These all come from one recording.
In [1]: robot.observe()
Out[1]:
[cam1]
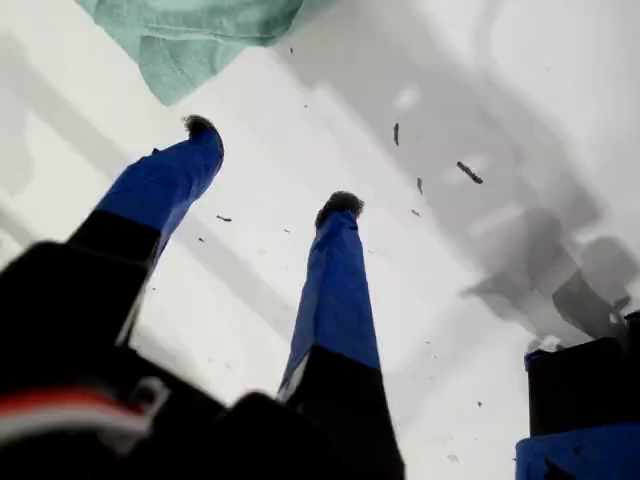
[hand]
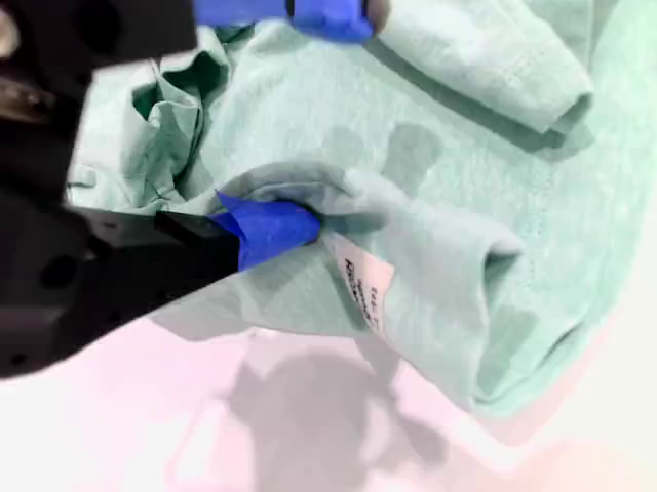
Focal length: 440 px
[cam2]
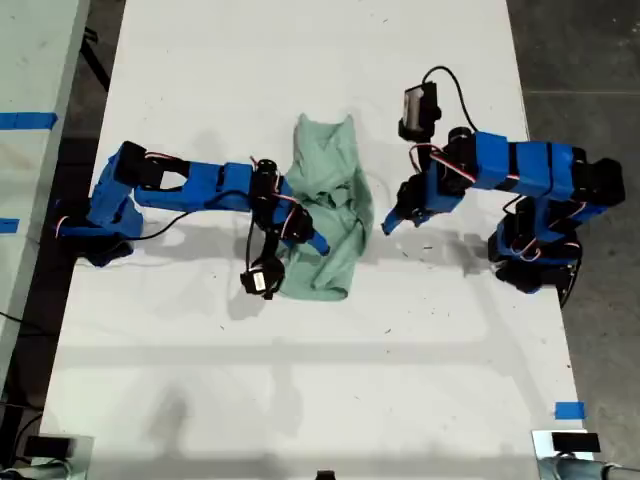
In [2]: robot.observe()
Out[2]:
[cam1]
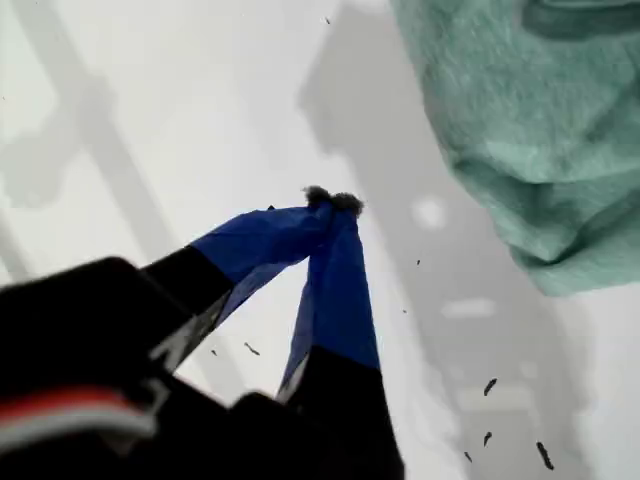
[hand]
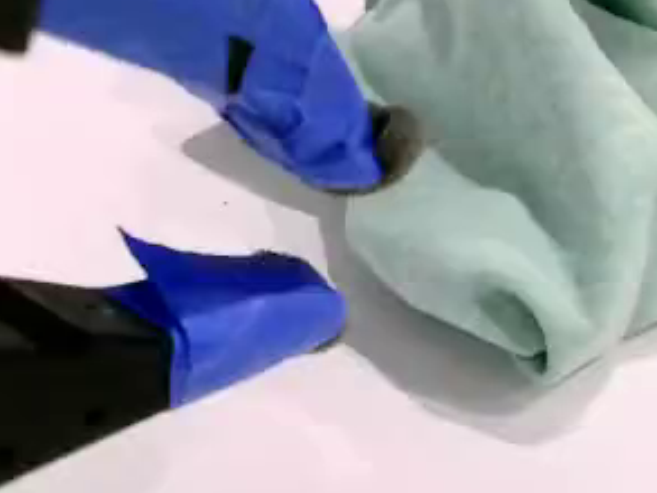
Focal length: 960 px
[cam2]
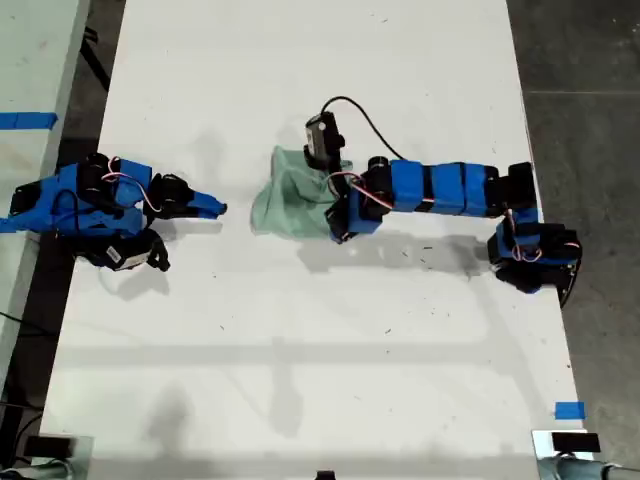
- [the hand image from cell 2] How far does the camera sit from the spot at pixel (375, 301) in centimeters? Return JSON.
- {"estimate_cm": 19.1}
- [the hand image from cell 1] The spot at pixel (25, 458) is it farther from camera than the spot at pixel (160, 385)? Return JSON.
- {"estimate": true}
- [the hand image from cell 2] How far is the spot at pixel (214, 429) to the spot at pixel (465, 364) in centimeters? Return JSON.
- {"estimate_cm": 4.7}
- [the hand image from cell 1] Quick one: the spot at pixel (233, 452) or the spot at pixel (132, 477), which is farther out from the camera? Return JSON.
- {"estimate": "spot at pixel (132, 477)"}
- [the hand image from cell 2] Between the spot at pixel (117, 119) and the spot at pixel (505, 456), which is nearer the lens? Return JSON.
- {"estimate": "spot at pixel (505, 456)"}
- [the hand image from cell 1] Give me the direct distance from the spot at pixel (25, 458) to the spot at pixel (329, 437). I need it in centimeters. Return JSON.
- {"estimate_cm": 17.4}
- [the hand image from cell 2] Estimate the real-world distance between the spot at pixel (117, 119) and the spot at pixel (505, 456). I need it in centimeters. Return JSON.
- {"estimate_cm": 15.4}
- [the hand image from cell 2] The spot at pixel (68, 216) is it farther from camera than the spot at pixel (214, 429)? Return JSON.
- {"estimate": true}
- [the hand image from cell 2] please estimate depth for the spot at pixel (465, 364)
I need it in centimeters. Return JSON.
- {"estimate_cm": 17.3}
